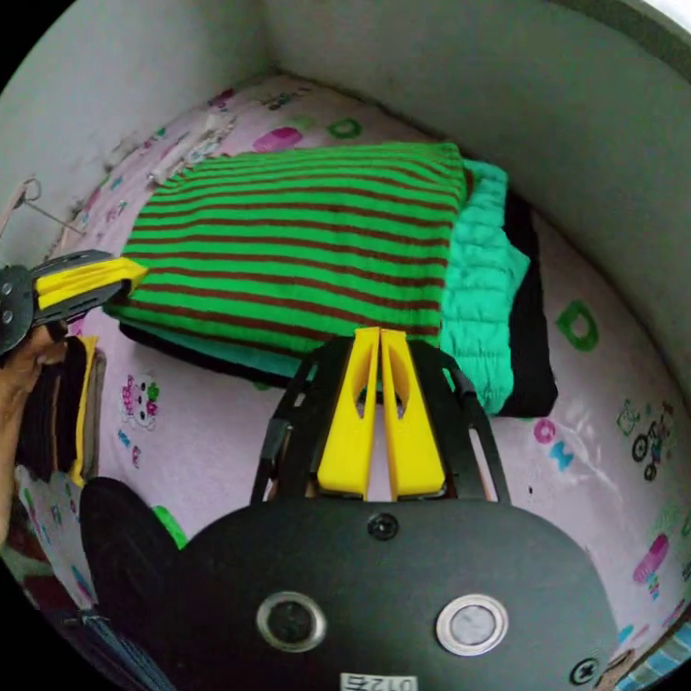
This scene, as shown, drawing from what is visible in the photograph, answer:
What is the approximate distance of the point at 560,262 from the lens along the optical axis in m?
0.32

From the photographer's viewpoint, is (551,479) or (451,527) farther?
(551,479)

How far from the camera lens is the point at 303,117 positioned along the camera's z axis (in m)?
0.51

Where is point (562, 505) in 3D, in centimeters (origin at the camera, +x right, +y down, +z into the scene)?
(29.4, 23.8, 23.5)

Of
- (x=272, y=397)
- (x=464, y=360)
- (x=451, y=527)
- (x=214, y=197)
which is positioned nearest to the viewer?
(x=451, y=527)

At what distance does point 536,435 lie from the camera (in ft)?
0.88

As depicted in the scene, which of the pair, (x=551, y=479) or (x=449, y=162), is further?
(x=551, y=479)

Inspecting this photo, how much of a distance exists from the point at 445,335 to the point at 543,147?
39.4cm

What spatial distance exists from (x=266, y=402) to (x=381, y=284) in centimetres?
24.2

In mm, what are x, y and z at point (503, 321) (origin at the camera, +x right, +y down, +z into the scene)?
(126, -18, 179)

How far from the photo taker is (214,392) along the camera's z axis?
354 millimetres

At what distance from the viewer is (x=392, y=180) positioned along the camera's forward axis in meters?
0.18

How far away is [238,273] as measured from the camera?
7.60 inches

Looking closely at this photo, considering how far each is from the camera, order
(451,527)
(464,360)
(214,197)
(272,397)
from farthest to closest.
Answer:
(272,397) → (214,197) → (464,360) → (451,527)

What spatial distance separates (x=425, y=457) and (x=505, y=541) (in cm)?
3.1

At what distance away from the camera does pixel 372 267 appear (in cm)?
18.0

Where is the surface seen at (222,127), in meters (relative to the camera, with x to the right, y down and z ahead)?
(-0.387, -0.611, 0.533)

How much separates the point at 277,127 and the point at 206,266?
0.59 metres

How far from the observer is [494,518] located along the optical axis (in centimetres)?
4.2

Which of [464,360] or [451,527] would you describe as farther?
[464,360]

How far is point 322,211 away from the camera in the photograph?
0.623 ft

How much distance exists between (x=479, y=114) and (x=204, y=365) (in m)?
0.63

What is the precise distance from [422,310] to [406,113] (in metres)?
0.58
